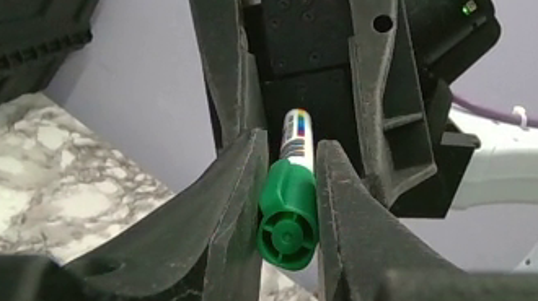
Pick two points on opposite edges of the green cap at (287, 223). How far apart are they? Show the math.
Physical size ~ 2.3 cm
Edge pixels: (287, 161), (287, 269)
Size in the image = 269 - 161 = 108 px
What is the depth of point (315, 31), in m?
0.27
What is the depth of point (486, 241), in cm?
85.0
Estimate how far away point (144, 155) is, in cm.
93.2
